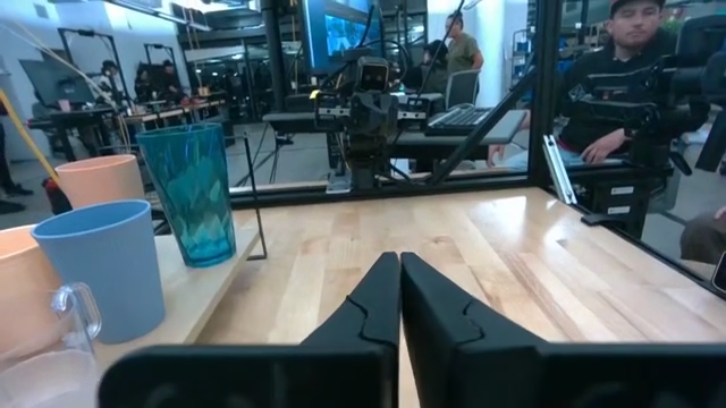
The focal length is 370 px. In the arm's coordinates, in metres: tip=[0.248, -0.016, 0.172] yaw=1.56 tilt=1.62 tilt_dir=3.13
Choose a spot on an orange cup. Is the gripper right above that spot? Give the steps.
Orange cup: pixel (28, 277)
Where the gripper would land: below the image
Offset right in the image ≈ -0.279 m
Offset up in the image ≈ 0.153 m
Image right, in the arm's axes = (cos(yaw), sin(yaw)) = (cos(1.56), sin(1.56)) = (0.011, 1.000)
Image up, in the arm's axes = (-sin(yaw), cos(yaw)) = (-1.000, 0.011)
Move = offset right × image right + offset up × image up = -0.279 × (0.011, 1.000) + 0.153 × (-1.000, 0.011) = (-0.156, -0.277) m
Target = tip + move = (0.248, -0.016) + (-0.156, -0.277) = (0.092, -0.293) m
Distance to move = √((-0.156)² + (-0.277)²) = 0.318 m
Lined up (within 0.02 m)? 0.318 ≥ 0.02, so no
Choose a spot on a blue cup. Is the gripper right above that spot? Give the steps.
Blue cup: pixel (94, 239)
Where the gripper would land: below the image
Offset right in the image ≈ -0.213 m
Offset up in the image ≈ 0.147 m
Image right, in the arm's axes = (cos(yaw), sin(yaw)) = (cos(1.56), sin(1.56)) = (0.011, 1.000)
Image up, in the arm's axes = (-sin(yaw), cos(yaw)) = (-1.000, 0.011)
Move = offset right × image right + offset up × image up = -0.213 × (0.011, 1.000) + 0.147 × (-1.000, 0.011) = (-0.149, -0.211) m
Target = tip + move = (0.248, -0.016) + (-0.149, -0.211) = (0.099, -0.227) m
Distance to move = √((-0.149)² + (-0.211)²) = 0.258 m
Lined up (within 0.02 m)? 0.258 ≥ 0.02, so no
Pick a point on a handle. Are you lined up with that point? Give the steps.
Handle: pixel (76, 290)
Where the gripper would land: below the image
Offset right in the image ≈ -0.210 m
Offset up in the image ≈ 0.116 m
Image right, in the arm's axes = (cos(yaw), sin(yaw)) = (cos(1.56), sin(1.56)) = (0.011, 1.000)
Image up, in the arm's axes = (-sin(yaw), cos(yaw)) = (-1.000, 0.011)
Move = offset right × image right + offset up × image up = -0.210 × (0.011, 1.000) + 0.116 × (-1.000, 0.011) = (-0.118, -0.209) m
Target = tip + move = (0.248, -0.016) + (-0.118, -0.209) = (0.130, -0.225) m
Distance to move = √((-0.118)² + (-0.209)²) = 0.240 m
Lined up (within 0.02 m)? 0.240 ≥ 0.02, so no
